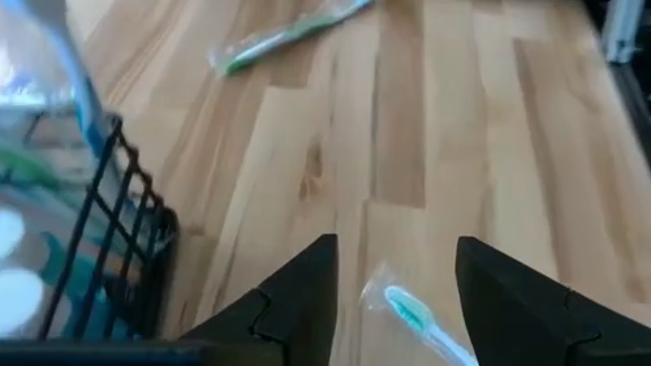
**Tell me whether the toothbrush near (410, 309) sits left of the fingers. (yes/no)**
No

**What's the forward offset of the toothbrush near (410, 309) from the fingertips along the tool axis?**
Counting only the direction the gripper points, the toothbrush near (410, 309) is ahead of the jaw tips by 10.6 centimetres.

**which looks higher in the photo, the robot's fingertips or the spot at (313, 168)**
In the photo, the spot at (313, 168) appears higher than the robot's fingertips.

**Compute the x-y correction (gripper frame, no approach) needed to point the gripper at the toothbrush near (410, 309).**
The in-plane displacement from the gripper axis to the toothbrush near (410, 309) amounts to 2.0 centimetres right and 9.2 centimetres down.

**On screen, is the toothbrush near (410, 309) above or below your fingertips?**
In the picture, the toothbrush near (410, 309) is below the fingertips.

